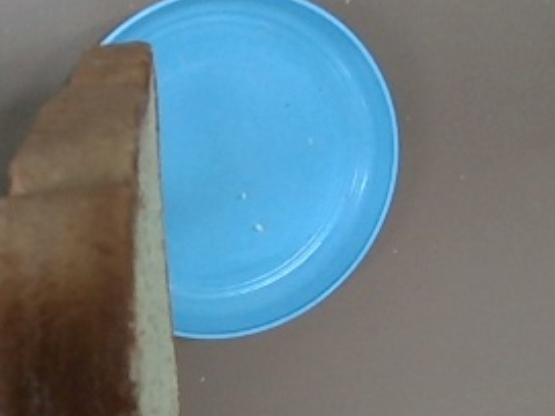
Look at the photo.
Work out how much farther the point at (115,98) lies from the camera than the point at (109,268) does. (in millimetres)
=> 55
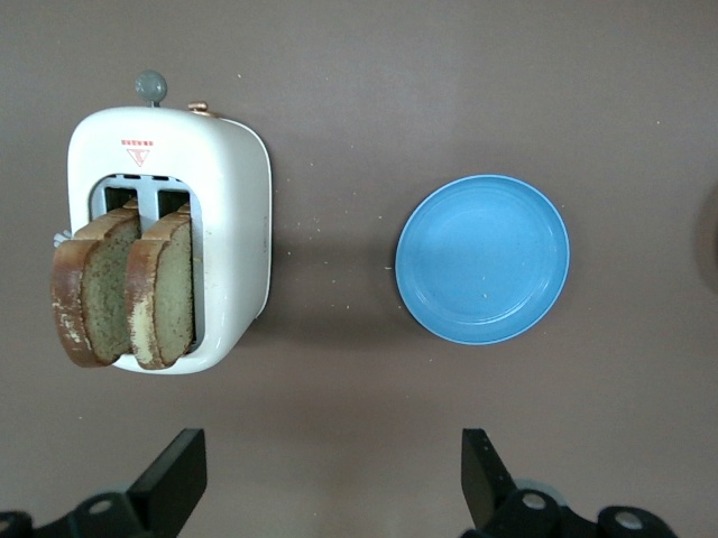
Work out how much farther the point at (427,95) lies from the camera than the point at (101,196) does. (in millimetres)
=> 130
